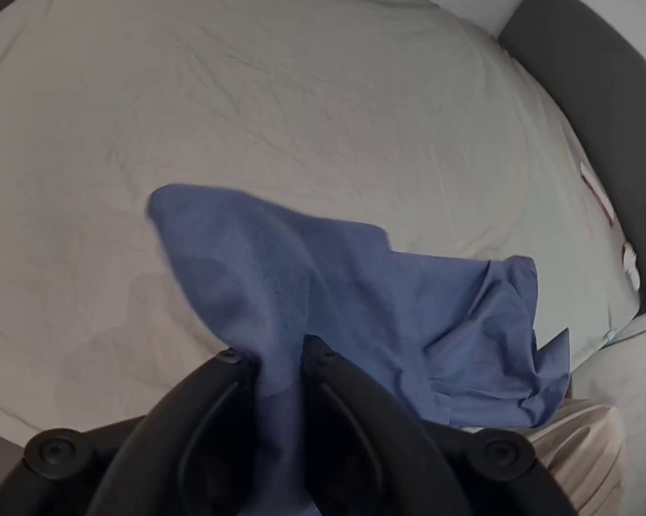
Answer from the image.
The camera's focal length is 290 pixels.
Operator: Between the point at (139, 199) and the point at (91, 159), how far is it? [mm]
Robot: 79
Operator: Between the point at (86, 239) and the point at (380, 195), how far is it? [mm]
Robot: 302
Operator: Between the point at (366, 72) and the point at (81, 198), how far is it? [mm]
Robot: 455
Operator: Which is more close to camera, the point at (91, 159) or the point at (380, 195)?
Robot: point at (91, 159)
